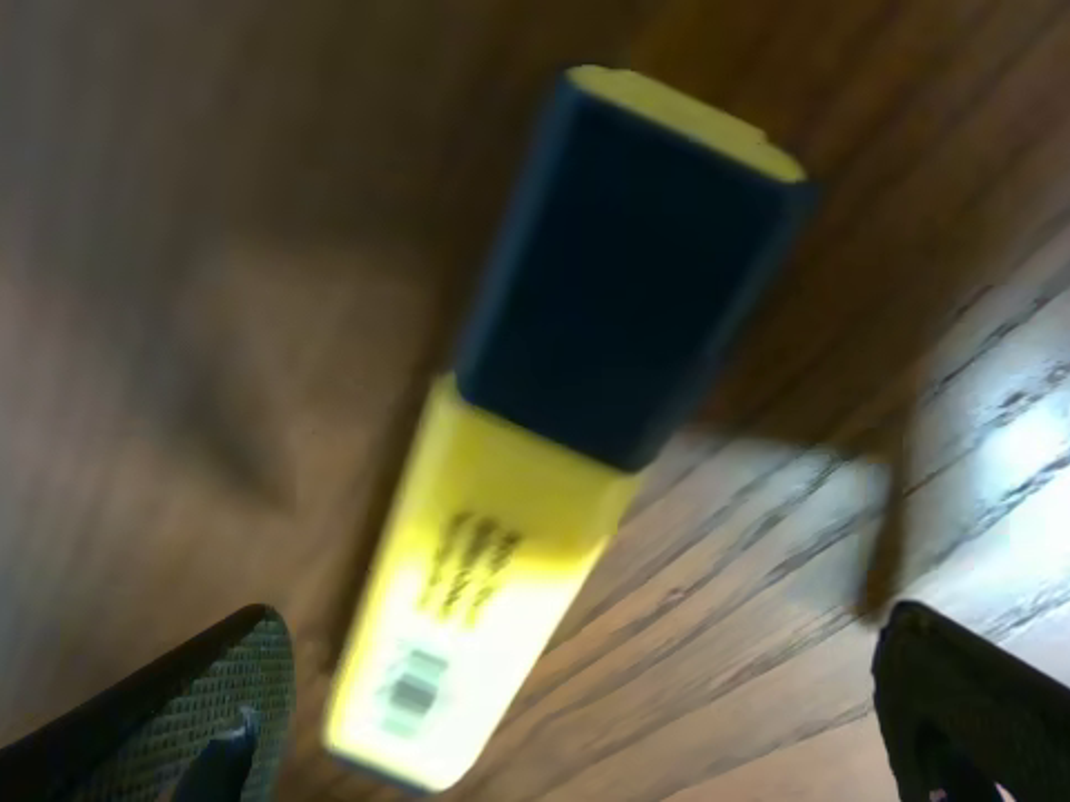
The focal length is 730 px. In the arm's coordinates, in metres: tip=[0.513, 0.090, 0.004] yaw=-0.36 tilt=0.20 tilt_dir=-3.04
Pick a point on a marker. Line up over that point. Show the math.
Marker: pixel (582, 382)
Spot straight below the gripper: (591, 587)
Gap right in the picture ≈ 0.002 m
Gap up in the picture ≈ 0.043 m
Picture right, in the arm's axes = (cos(yaw), sin(yaw)) = (cos(-0.36), sin(-0.36)) = (0.936, -0.352)
Picture up, in the arm's axes = (-sin(yaw), cos(yaw)) = (0.352, 0.936)
Move = gap right * picture right + gap up * picture up = 0.002 * (0.936, -0.352) + 0.043 * (0.352, 0.936) = (0.017, 0.040) m
Goal = tip + move = (0.513, 0.090) + (0.017, 0.040) = (0.530, 0.130) m
Length of the move = sqrt(0.017^2 + 0.040^2) = 0.043 m
Lined up to begin with (within 0.02 m)? 0.043 >= 0.02, so no
